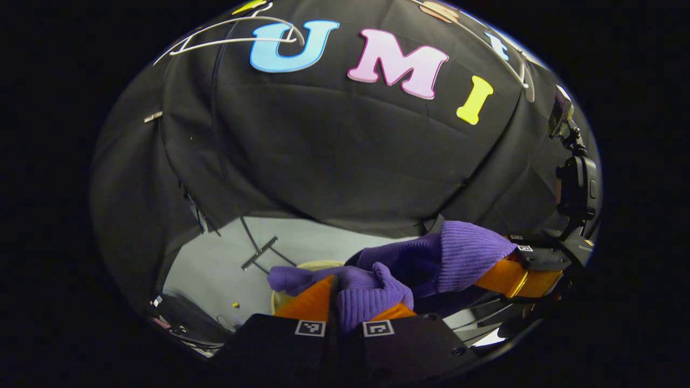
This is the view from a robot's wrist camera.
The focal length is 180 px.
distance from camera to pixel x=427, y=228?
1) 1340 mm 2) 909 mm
1)
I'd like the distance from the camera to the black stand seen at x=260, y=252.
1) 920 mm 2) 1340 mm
1)
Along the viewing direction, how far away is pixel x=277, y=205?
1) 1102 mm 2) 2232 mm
1)
